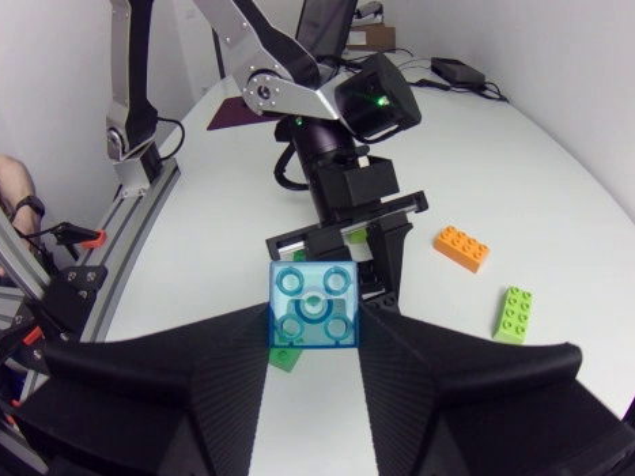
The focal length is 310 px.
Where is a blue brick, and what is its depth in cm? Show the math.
Position in the image: (318, 306)
Endpoints: (314, 261), (314, 348)
Size in the image = 348 − 261 = 87 px
Physical size ≈ 3.1 cm
Depth = focal length × physical size / size in the image = 310 × 3.1 / 87 = 11.0 cm
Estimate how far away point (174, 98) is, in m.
2.243
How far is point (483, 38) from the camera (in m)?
0.840
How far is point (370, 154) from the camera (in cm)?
55.0
